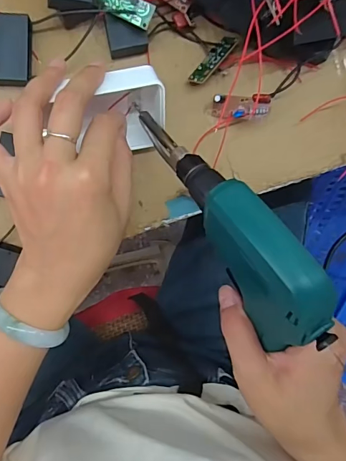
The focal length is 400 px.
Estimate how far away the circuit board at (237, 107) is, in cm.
30.1
